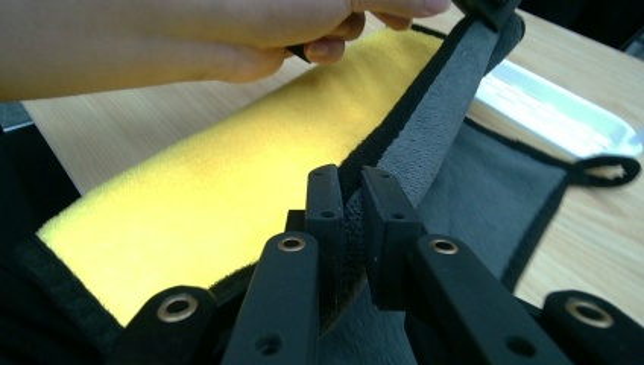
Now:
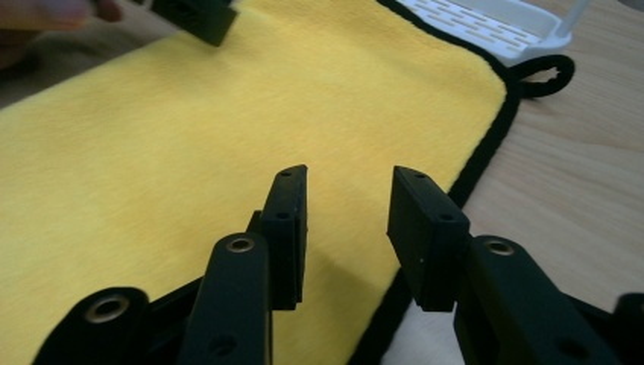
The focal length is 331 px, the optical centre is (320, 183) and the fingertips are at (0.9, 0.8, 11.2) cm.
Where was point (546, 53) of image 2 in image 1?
[617, 158]
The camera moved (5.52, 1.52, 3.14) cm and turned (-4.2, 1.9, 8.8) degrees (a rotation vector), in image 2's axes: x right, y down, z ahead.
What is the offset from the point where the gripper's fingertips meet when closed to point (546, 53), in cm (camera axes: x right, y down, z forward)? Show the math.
In image 1: (617, 158)
Lens distortion: small
Without the rotation = (617, 158) rotated by (4.2, -1.9, -8.8) degrees = (593, 91)
Shift in x = 593 - 546 = 47 px
Pixels from centre = 593 - 320 = 273 px
Depth = (focal length * move right - pixels from centre * move ahead) / shift = (331 * 5.52 - 273 * 3.14) / 47 = (1827.12 - 857.22) / 47 = 969.9 / 47 = 20.6 cm
Right of the camera ≈ 14.2 cm
Down from the camera ≈ -8.2 cm
Offset = (right, down, depth) - fingertips = (14.2, -8.2, 20.6) - (0.9, 0.8, 11.2) = (13.3, -9.0, 9.4) cm
Would the fingertips close on that exact spot? no
